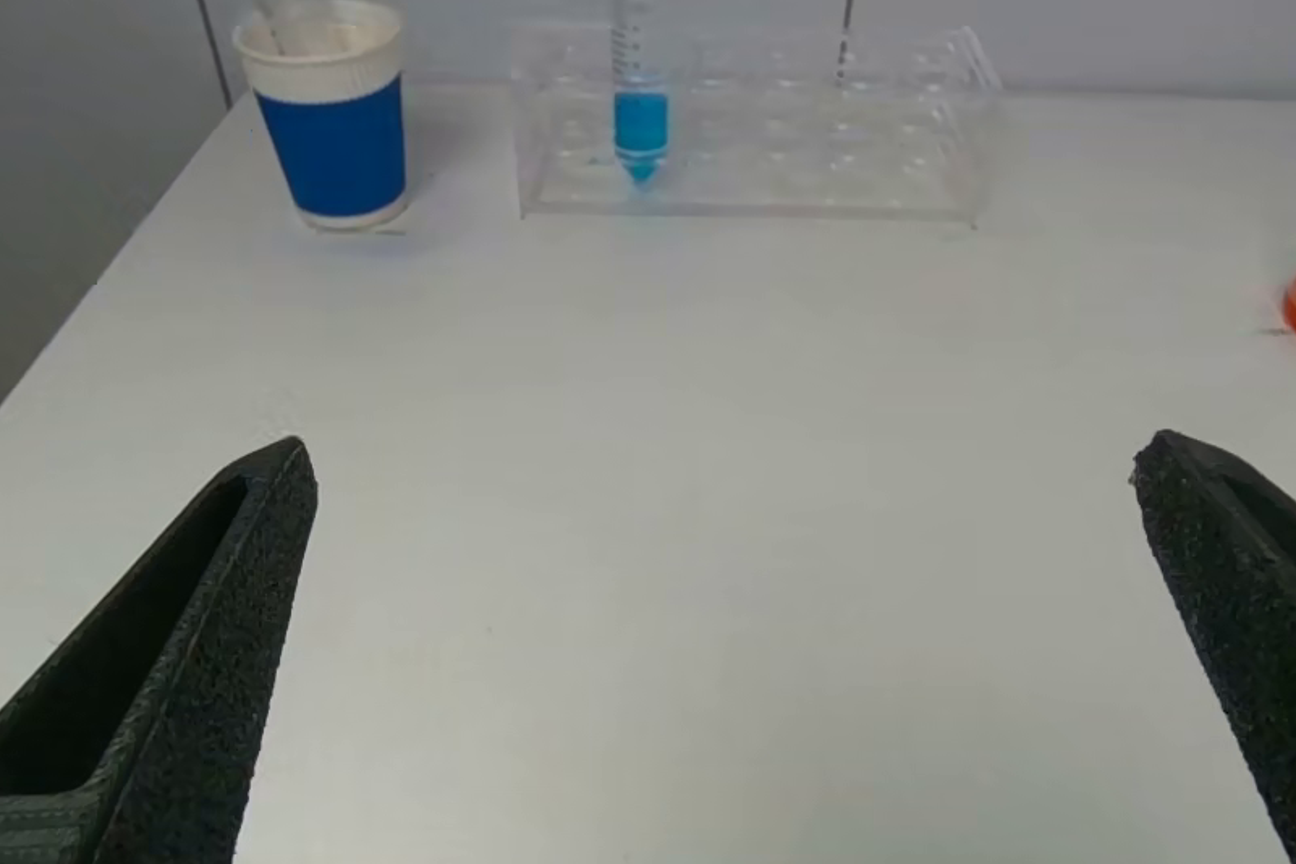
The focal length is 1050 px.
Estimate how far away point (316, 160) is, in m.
0.503
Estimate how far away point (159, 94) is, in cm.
71.1
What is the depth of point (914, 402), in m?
0.434
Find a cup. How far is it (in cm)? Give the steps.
Position in the image: (324, 89)
Edge pixels: (316, 1), (325, 229)
Size in pixels = √((325 − 316)² + (229 − 1)²) = 228 px
True size ≈ 11.3 cm
Depth = focal length × true size / size in pixels = 1050 × 11.3 / 228 = 52.0 cm
